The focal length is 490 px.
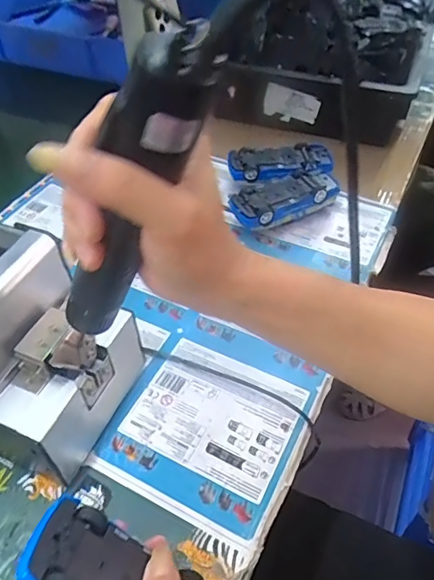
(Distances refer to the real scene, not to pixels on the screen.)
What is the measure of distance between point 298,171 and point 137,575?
0.466m

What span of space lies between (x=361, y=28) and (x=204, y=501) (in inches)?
27.51

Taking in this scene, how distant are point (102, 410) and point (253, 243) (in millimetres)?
253

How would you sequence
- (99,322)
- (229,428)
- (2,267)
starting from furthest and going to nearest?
(229,428) → (2,267) → (99,322)

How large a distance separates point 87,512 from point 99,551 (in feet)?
0.073

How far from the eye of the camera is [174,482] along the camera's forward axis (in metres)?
0.391

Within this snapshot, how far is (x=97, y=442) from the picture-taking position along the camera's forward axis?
16.28 inches

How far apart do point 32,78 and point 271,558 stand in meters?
0.977

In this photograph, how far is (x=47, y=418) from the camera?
1.130 feet

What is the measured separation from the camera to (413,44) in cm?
77.1

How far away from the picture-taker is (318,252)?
21.83 inches

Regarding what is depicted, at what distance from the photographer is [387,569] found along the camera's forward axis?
0.519 meters

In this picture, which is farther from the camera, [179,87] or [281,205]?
[281,205]

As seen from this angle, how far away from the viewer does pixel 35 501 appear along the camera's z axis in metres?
0.386

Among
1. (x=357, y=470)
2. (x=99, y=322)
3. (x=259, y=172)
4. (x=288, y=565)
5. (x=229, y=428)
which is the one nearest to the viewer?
(x=99, y=322)

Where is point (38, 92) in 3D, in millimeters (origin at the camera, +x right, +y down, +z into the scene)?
(-381, -420, 1032)

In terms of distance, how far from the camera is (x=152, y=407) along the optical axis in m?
0.436

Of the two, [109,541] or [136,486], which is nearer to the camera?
[109,541]

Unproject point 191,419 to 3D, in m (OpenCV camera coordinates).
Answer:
(-0.022, 0.112, 0.427)

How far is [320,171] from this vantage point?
1.957ft

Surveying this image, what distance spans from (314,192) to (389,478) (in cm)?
77.5

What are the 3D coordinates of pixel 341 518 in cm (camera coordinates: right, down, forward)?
(14.0, 25.6, 55.7)

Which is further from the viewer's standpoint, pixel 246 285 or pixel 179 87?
pixel 246 285
